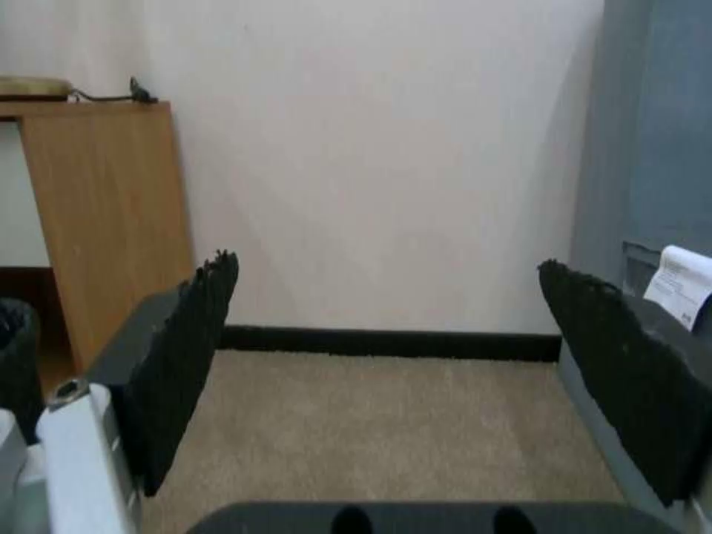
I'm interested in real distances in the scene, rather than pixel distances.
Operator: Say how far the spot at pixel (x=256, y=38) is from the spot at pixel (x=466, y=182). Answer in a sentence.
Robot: They're about 47.7cm apart.
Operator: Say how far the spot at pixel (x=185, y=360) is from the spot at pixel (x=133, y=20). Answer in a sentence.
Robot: They're about 86.8cm apart.
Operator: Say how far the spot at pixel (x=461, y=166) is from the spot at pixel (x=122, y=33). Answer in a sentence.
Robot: They're about 73.3cm apart.
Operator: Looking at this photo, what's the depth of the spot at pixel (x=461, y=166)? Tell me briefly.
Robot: About 73.5cm from the camera.
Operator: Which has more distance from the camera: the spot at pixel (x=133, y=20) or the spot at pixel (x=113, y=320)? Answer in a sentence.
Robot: The spot at pixel (x=133, y=20) is the more distant one.
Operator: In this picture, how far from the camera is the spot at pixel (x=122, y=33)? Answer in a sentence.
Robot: The camera is 74.7cm from the spot at pixel (x=122, y=33).
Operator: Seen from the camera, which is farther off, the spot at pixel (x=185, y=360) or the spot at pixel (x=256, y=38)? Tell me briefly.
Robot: The spot at pixel (x=256, y=38), by depth.
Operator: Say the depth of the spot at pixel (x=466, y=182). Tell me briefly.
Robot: 74.1cm or so.
